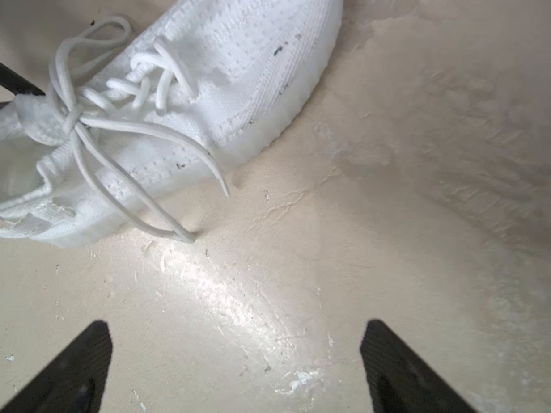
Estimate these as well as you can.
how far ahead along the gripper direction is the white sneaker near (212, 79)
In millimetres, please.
Measured along the approach axis, the fingertips are short of the white sneaker near (212, 79) by 104 millimetres.
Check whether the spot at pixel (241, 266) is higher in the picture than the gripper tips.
Yes.
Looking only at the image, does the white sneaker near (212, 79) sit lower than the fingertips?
No.
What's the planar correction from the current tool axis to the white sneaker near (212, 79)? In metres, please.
To center the white sneaker near (212, 79) on the tool axis, the gripper moves 0.011 metres left and 0.055 metres up.
